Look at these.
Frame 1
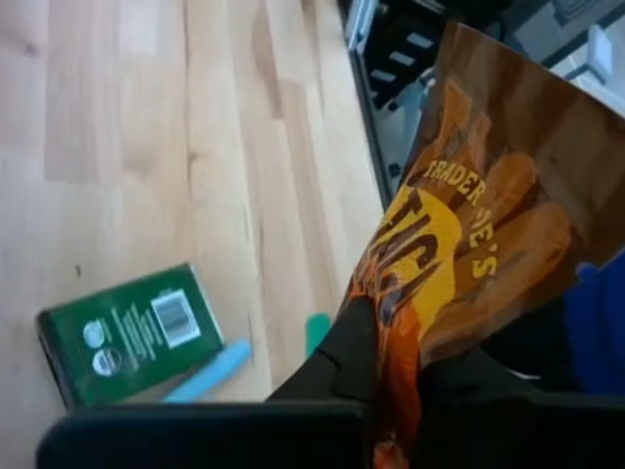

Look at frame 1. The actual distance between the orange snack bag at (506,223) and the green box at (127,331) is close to 215 mm.
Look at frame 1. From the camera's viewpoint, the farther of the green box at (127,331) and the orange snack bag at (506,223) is the green box.
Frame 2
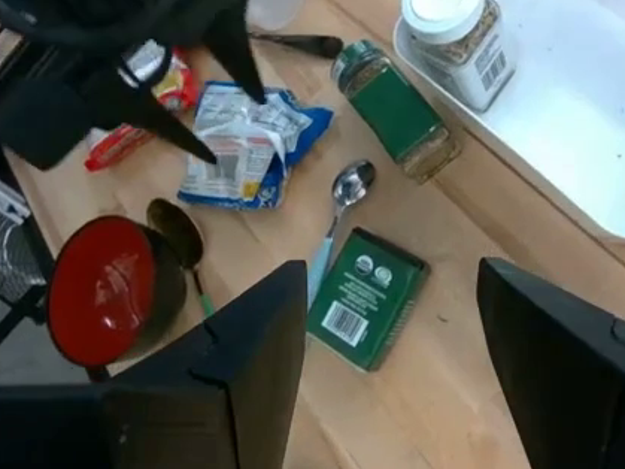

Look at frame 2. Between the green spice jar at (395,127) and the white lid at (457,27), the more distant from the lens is the green spice jar.
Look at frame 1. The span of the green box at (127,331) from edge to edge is 57 mm.
